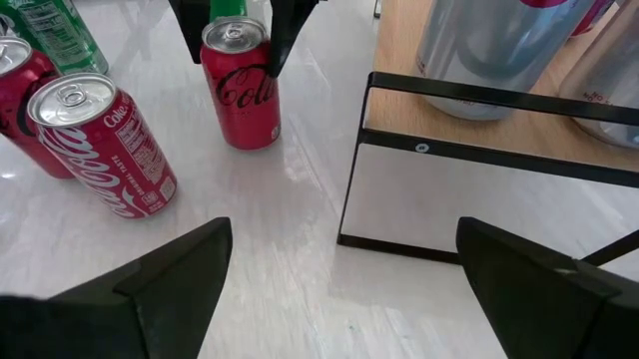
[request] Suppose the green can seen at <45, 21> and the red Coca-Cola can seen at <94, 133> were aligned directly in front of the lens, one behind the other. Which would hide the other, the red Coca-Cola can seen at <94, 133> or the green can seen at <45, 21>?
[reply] The red Coca-Cola can.
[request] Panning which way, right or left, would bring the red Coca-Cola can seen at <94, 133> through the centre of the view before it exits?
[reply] Left.
